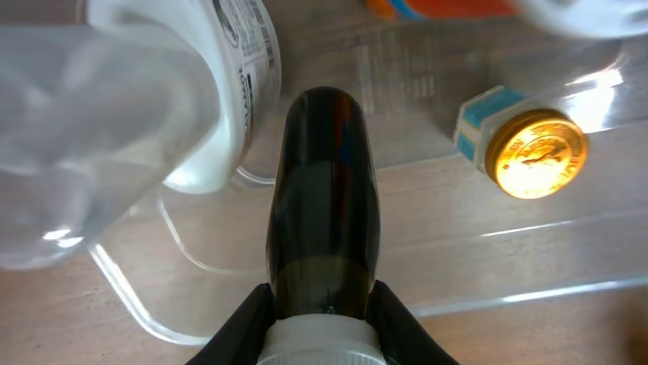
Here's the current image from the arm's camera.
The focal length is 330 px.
Operator: Find the depth of point (550,240).
Robot: Around 22.8 cm.
Operator: Find the depth of point (217,81).
Robot: Around 8.1 cm.
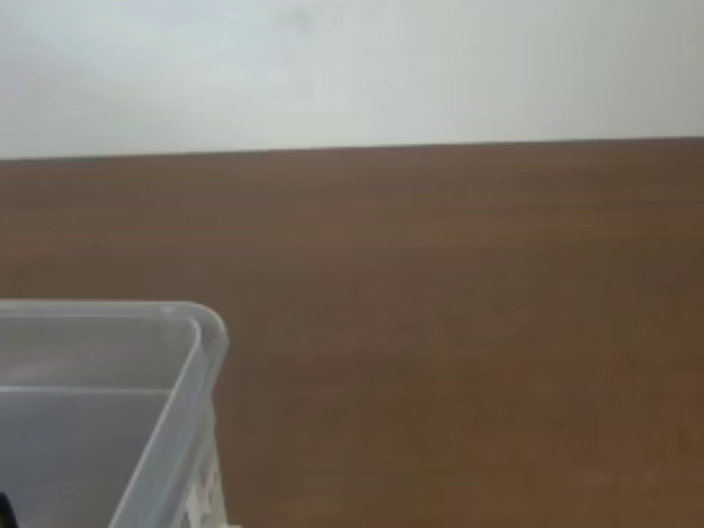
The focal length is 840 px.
Operator: Find the depth of point (210,364).
Robot: Around 26.8 cm.
Operator: Find the depth of point (540,330).
Robot: Around 41.8 cm.
